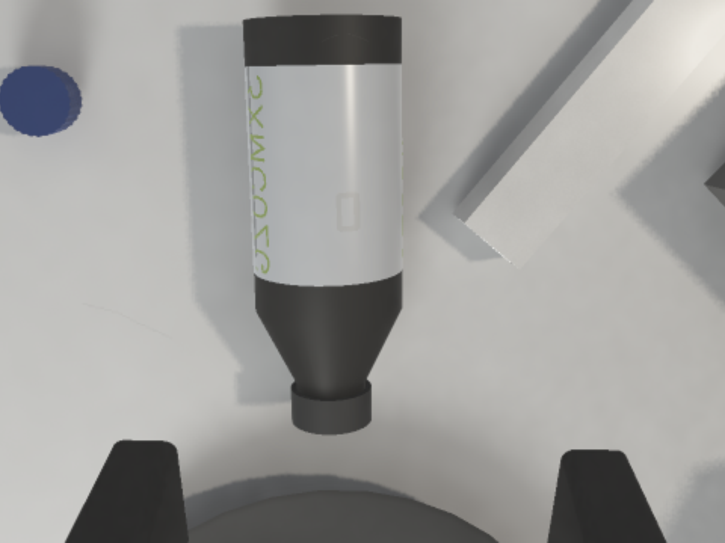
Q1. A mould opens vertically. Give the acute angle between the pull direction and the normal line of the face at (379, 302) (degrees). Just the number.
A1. 37

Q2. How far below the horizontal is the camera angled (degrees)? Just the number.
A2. 75

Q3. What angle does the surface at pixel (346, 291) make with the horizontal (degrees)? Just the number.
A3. 9

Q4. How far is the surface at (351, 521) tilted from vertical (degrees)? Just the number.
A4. 69

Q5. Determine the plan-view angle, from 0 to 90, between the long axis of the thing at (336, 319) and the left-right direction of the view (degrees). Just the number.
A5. 89

